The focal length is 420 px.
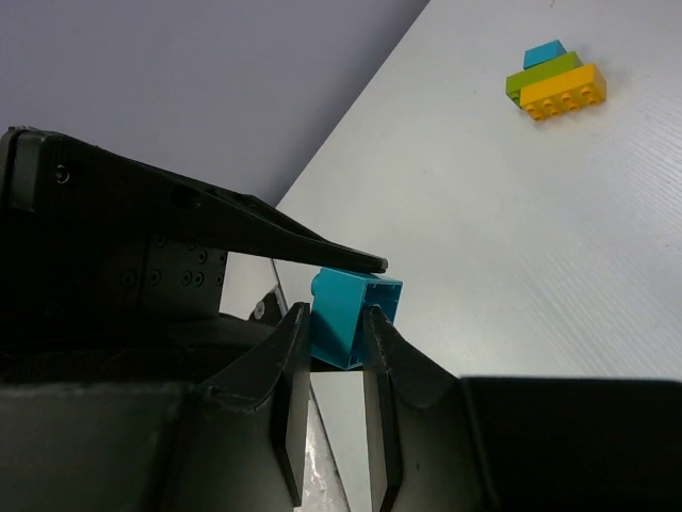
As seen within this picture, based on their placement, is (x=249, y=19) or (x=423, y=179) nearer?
(x=423, y=179)

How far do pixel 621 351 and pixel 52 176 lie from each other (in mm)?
361

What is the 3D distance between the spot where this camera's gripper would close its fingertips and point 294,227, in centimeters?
3.7

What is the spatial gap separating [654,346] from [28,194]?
36.8cm

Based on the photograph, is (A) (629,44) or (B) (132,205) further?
(A) (629,44)

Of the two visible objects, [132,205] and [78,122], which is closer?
[132,205]

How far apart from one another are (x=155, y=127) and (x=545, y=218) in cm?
55.5

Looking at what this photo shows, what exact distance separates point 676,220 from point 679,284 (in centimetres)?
4.8

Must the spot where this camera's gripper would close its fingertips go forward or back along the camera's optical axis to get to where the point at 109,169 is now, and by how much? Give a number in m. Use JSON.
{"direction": "back", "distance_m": 0.027}

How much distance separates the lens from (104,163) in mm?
121

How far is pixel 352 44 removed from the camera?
0.636 m

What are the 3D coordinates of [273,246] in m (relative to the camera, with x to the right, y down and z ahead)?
(-0.023, -0.003, 0.149)

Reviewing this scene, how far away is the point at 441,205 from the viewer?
1.561ft

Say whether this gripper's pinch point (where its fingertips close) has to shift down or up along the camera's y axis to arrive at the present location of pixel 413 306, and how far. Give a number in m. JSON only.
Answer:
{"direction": "down", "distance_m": 0.037}

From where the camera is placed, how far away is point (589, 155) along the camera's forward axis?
366mm

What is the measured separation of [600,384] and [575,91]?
408 mm

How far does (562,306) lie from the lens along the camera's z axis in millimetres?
349

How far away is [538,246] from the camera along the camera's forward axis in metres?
0.378

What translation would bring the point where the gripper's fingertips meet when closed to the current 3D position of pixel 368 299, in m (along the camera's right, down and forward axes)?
(0.011, -0.005, 0.001)

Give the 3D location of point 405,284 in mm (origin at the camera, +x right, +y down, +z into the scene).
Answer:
(78, 34, 484)

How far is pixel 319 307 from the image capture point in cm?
14.8

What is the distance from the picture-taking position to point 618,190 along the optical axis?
1.117ft

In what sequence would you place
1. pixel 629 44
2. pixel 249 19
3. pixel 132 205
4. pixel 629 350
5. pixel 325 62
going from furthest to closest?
pixel 325 62, pixel 249 19, pixel 629 44, pixel 629 350, pixel 132 205

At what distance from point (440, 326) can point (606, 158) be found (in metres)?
0.214

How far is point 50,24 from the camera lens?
0.508 metres

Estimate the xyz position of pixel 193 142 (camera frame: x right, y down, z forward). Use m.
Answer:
(-0.230, -0.179, 0.669)

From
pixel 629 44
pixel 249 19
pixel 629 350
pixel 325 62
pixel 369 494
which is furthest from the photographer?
pixel 325 62
